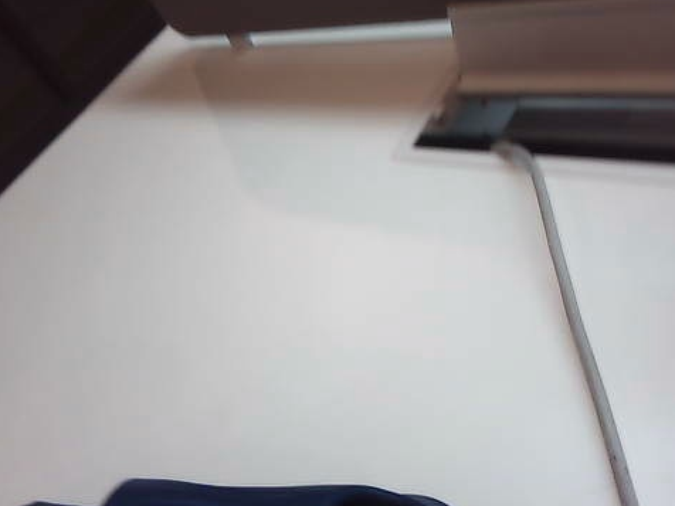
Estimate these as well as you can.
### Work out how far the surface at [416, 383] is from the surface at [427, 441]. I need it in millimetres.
Approx. 38mm.

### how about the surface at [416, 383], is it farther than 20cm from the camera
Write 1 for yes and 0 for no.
1

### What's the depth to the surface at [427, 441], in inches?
Approx. 13.5in.

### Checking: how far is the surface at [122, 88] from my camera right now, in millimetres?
Approx. 863mm.

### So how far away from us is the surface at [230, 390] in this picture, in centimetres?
Approx. 42.7cm.

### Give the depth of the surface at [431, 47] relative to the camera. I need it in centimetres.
Approx. 60.6cm.

